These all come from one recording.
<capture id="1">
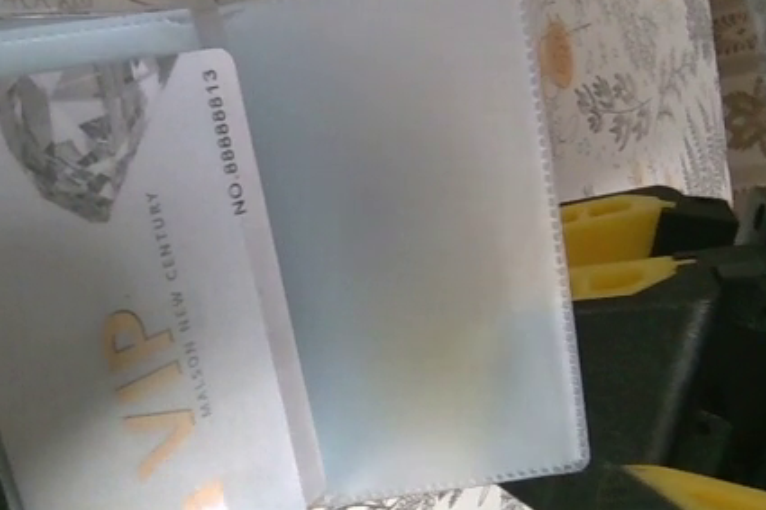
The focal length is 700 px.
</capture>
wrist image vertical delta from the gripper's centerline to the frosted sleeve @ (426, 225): 2.2 cm up.
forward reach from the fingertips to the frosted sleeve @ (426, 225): 4.1 cm.
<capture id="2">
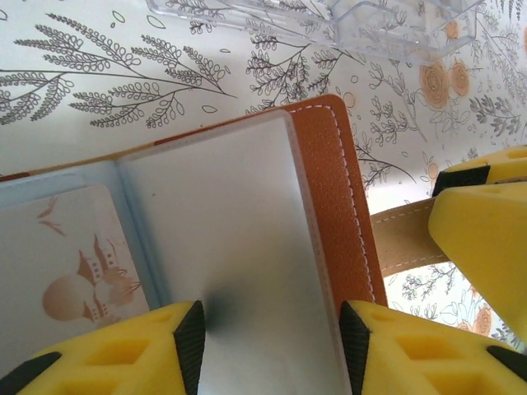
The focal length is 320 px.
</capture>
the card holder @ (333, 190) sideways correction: 1.7 cm to the right.
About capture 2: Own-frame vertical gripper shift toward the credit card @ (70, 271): Up.
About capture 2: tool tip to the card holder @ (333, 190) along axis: 1.4 cm.
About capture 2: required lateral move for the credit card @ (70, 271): Left.
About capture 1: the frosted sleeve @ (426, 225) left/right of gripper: Right.
